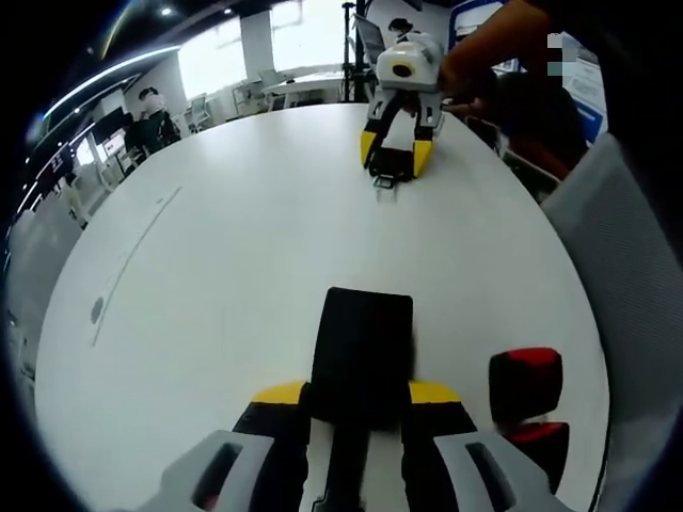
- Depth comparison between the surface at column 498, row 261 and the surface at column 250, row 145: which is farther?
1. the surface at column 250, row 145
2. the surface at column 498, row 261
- 1. the surface at column 250, row 145
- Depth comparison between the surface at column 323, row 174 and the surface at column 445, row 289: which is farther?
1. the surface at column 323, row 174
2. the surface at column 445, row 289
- 1. the surface at column 323, row 174
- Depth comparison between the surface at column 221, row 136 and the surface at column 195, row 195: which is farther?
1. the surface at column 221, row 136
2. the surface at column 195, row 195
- 1. the surface at column 221, row 136
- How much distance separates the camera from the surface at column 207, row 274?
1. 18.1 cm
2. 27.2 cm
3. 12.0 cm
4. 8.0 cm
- 1. 18.1 cm
